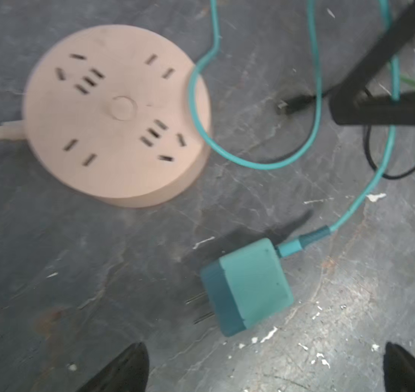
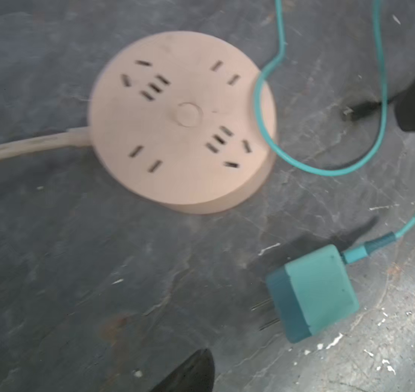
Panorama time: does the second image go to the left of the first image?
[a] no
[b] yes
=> b
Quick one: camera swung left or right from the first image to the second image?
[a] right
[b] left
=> b
